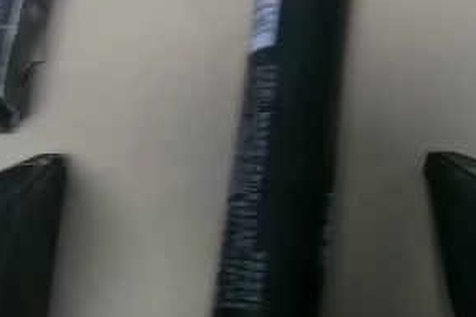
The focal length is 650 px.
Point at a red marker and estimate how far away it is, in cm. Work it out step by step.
Pixel: (280, 123)
Edges: (235, 158), (335, 167)
Span in pixels = √((335 - 235)² + (167 - 158)²) = 100 px
Physical span ≈ 1.7 cm
Depth = focal length · physical span / span in pixels = 650 · 1.7 / 100 = 11.1 cm
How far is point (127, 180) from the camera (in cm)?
12.0
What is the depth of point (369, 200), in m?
0.120
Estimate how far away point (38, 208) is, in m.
0.105
